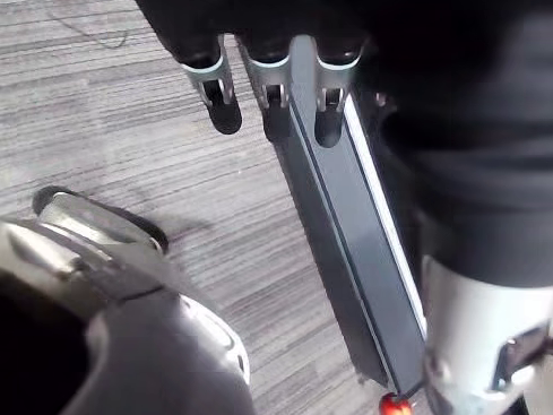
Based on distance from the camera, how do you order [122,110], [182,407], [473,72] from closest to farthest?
1. [473,72]
2. [182,407]
3. [122,110]

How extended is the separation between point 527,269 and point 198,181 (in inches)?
22.36

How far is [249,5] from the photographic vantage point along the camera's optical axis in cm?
7.9

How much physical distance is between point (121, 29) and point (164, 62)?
7.5 centimetres

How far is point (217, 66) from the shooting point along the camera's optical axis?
0.420ft

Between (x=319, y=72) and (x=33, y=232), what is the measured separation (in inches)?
6.47

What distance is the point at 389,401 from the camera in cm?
64.8

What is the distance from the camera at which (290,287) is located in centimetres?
63.0

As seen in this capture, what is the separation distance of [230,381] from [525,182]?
0.126m

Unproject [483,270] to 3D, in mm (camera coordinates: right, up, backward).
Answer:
(47, -14, -72)

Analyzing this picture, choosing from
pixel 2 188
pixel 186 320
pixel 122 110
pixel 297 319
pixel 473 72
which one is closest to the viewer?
pixel 473 72

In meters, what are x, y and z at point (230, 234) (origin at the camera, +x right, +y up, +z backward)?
(-0.079, -0.048, -0.607)

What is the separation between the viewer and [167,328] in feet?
0.467

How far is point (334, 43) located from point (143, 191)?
519mm

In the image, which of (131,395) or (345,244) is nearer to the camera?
(131,395)

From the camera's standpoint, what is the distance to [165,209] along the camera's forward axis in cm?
58.1

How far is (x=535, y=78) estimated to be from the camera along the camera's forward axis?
48 millimetres

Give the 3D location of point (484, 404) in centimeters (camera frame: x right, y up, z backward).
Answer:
(5.9, -5.6, -8.9)

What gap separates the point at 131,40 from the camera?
1.936 ft

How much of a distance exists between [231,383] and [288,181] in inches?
20.62

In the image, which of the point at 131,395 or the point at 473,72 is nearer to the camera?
the point at 473,72

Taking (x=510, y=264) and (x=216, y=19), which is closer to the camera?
(x=510, y=264)

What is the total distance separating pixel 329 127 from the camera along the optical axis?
16.1 cm
